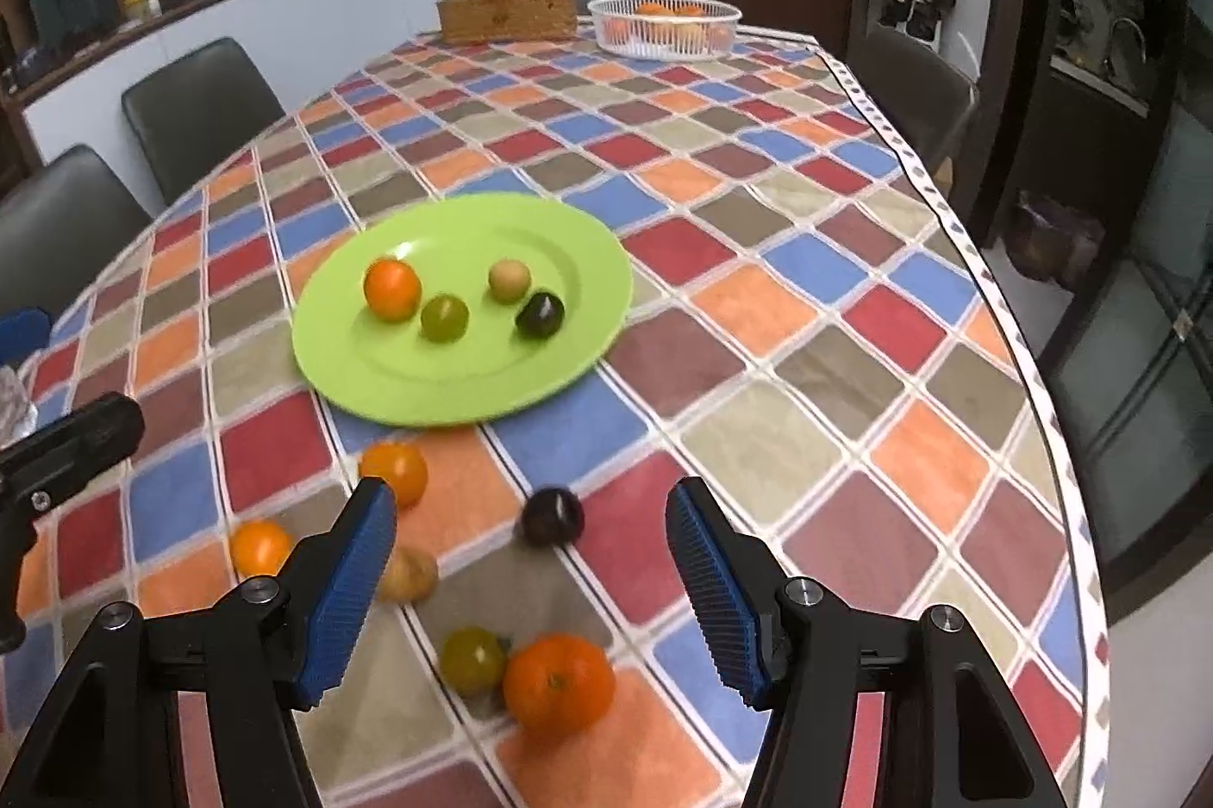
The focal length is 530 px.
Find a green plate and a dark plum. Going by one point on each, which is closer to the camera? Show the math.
Green plate: pixel (576, 257), depth ~ 35.1 cm
Dark plum: pixel (552, 513), depth ~ 21.5 cm
Depths: 21.5 < 35.1
Closer: dark plum
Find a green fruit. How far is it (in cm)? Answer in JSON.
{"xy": [472, 660], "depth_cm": 17.3}
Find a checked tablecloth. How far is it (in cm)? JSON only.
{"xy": [826, 369], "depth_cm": 28.0}
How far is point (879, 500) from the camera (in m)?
0.22
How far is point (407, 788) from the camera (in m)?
0.15
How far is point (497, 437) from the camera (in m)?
0.27
